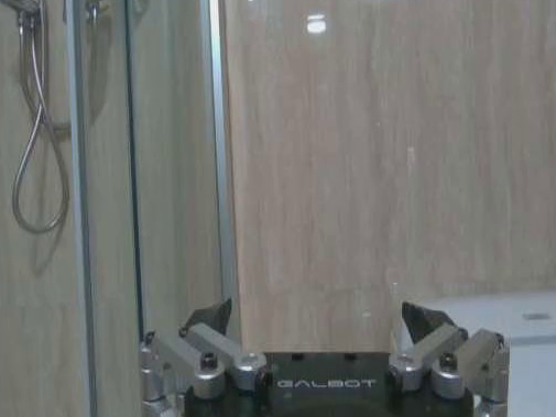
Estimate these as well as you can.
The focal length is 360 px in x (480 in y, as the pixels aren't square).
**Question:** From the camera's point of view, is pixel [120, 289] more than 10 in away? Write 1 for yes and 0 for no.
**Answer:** 1

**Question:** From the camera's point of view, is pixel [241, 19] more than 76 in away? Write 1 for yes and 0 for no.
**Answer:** 0

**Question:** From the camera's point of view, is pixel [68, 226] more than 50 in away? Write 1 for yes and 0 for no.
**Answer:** 0

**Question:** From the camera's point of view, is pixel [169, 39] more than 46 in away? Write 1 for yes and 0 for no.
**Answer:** 0

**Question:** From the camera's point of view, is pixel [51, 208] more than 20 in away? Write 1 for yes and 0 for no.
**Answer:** 1

